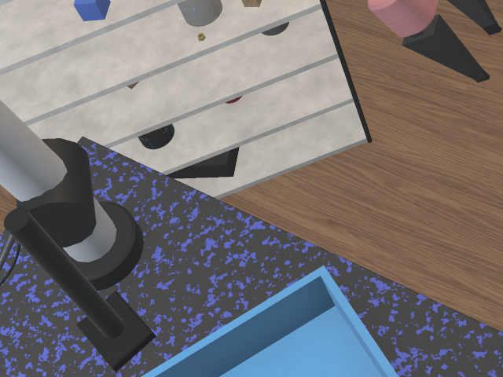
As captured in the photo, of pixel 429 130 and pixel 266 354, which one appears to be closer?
pixel 266 354

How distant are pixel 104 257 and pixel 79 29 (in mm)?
596

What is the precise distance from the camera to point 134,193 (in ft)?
4.466

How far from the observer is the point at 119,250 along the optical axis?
4.168ft

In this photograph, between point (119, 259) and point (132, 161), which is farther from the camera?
point (132, 161)

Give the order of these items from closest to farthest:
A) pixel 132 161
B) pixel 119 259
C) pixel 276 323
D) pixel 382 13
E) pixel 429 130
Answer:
pixel 382 13 → pixel 276 323 → pixel 119 259 → pixel 132 161 → pixel 429 130

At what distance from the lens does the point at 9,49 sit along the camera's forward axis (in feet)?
5.781

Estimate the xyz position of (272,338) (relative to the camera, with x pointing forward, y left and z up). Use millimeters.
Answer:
(1163, -24, -172)

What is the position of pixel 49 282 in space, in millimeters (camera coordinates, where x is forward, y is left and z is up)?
(1320, 262, -121)

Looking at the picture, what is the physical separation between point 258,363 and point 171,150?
37.86 inches

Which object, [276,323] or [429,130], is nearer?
[276,323]

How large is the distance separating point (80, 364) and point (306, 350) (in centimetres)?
28.3

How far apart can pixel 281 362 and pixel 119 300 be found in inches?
8.94

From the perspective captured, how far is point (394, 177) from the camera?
6.733 feet

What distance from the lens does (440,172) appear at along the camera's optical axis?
2027 millimetres

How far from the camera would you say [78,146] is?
4.009 ft

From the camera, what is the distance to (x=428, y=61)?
2.193 metres

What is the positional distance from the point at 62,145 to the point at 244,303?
11.24 inches

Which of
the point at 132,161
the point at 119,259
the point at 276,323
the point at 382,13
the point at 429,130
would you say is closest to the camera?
the point at 382,13

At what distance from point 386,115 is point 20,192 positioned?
3.771ft

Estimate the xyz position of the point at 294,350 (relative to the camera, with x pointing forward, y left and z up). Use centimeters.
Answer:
(115.8, -4.9, -18.4)

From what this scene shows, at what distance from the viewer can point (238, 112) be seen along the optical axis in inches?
81.57

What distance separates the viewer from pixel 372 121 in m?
2.147
